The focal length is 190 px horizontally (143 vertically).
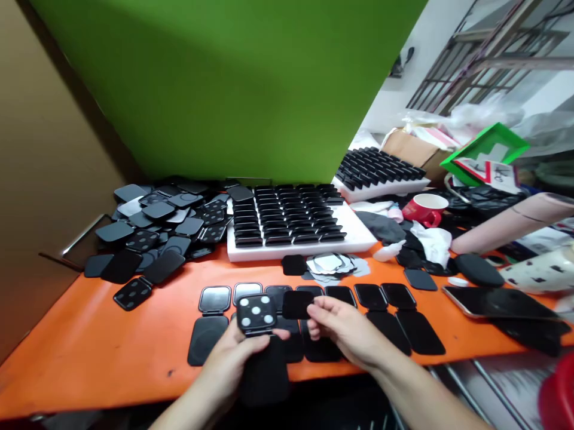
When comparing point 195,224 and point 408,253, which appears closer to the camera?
point 195,224

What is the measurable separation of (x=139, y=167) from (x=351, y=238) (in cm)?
65.3

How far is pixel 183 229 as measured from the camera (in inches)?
16.46

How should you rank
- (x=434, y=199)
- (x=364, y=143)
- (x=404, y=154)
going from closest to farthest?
1. (x=434, y=199)
2. (x=404, y=154)
3. (x=364, y=143)

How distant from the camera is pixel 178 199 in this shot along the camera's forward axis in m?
0.46

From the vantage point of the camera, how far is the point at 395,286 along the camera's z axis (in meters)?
0.44

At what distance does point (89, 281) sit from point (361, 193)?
0.77 metres

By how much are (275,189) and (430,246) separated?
454mm

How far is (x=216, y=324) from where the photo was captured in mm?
321

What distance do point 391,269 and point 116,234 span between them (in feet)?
2.09

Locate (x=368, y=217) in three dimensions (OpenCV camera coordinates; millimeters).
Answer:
(232, 11, 570)

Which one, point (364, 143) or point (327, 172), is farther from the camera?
point (364, 143)

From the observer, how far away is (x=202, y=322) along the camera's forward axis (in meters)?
0.32

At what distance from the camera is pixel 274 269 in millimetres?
431

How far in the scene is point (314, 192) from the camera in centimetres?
56.9

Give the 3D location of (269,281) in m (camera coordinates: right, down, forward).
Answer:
(-0.038, 0.190, 0.403)

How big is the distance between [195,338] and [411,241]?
22.79 inches

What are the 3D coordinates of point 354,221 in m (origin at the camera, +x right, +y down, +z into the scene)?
(0.177, 0.022, 0.522)

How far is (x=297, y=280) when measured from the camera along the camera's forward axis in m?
0.41

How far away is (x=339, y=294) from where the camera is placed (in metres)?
0.40

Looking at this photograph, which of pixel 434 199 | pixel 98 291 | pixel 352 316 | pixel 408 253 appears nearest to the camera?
pixel 352 316

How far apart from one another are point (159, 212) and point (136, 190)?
12.4 centimetres

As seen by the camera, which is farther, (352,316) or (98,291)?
(98,291)
